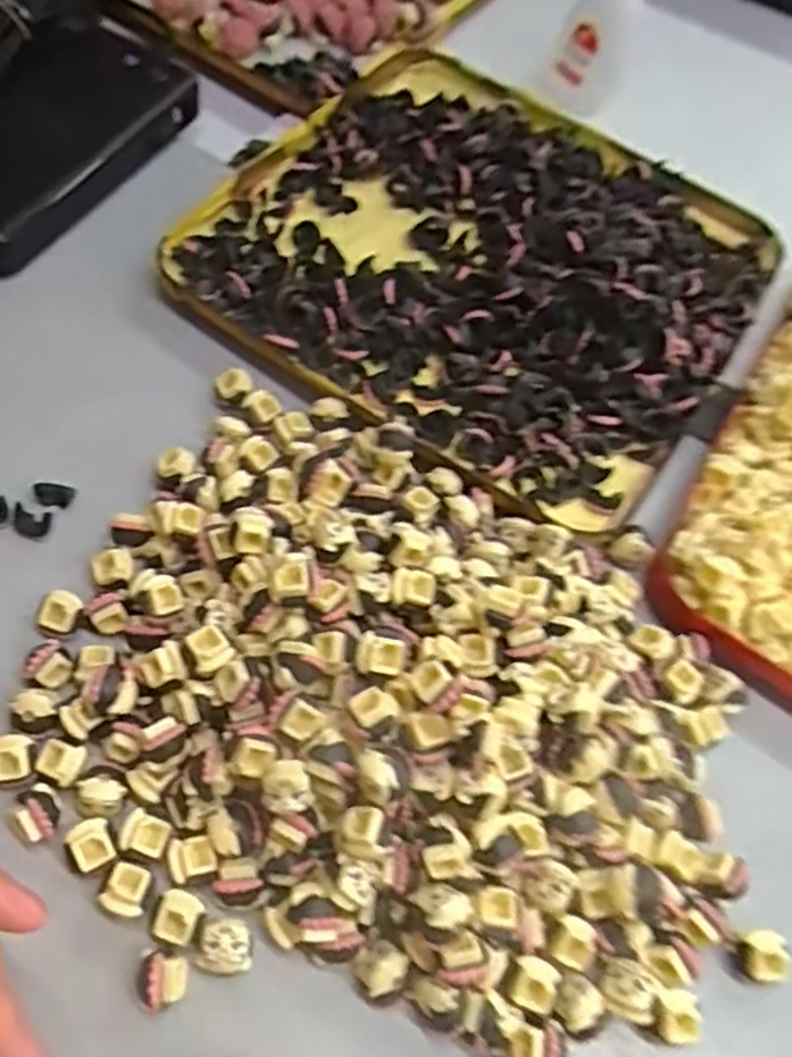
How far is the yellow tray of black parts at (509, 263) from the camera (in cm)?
38.5
